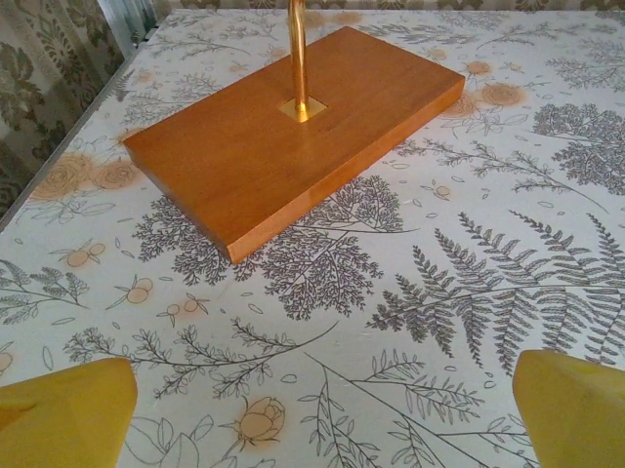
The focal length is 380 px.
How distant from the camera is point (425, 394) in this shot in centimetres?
16.2

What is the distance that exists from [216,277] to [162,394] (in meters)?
0.06

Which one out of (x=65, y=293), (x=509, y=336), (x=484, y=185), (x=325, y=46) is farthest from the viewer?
(x=325, y=46)

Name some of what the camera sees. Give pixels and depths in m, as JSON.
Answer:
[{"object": "orange board", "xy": [294, 128], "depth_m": 0.247}]

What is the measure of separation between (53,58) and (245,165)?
254 millimetres

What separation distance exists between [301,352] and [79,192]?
0.603 ft

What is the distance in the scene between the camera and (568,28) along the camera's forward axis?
0.34 meters

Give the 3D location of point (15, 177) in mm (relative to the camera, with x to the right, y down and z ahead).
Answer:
(-249, -47, 312)

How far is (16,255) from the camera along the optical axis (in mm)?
219

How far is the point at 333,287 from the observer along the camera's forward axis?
0.643 feet

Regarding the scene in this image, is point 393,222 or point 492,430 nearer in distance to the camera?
point 492,430

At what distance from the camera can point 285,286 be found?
19.8 cm

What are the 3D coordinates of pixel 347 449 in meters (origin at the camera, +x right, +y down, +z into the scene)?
(0.013, 0.086, 0.151)

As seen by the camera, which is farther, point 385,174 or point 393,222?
point 385,174

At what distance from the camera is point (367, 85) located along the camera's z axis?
0.27 metres

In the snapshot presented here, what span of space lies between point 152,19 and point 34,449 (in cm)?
48.1

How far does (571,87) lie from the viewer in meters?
0.29

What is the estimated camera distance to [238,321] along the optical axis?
7.37 inches
